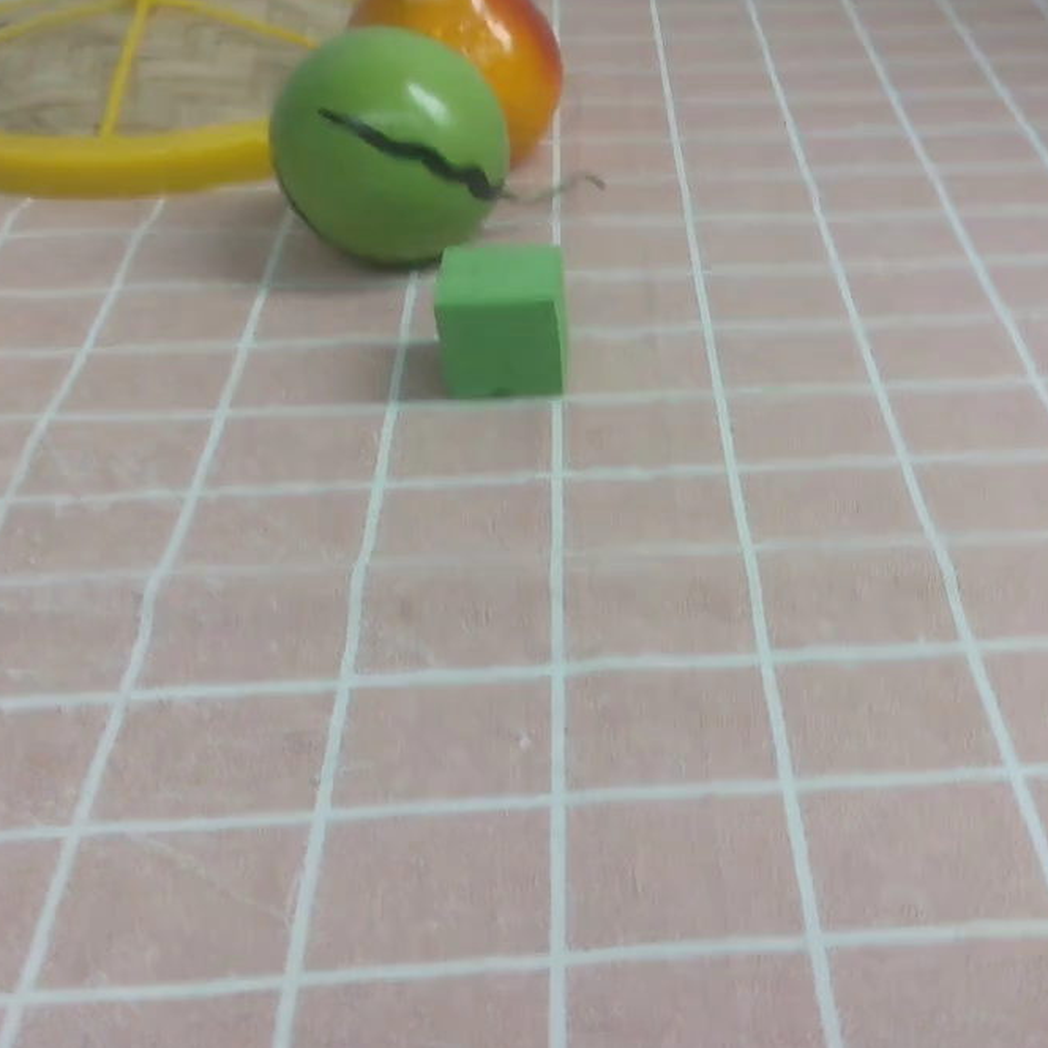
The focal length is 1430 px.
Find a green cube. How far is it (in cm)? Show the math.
Location: (504, 333)
Edge pixels: (498, 244), (503, 394)
Span in the image = √((503 − 498)² + (394 − 244)²) = 150 px
True span ≈ 4.4 cm
Depth = focal length × true span ÷ span in the image = 1430 × 4.4 ÷ 150 = 41.9 cm
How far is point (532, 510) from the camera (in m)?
0.377
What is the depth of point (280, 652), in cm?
33.3
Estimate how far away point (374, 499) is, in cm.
38.1
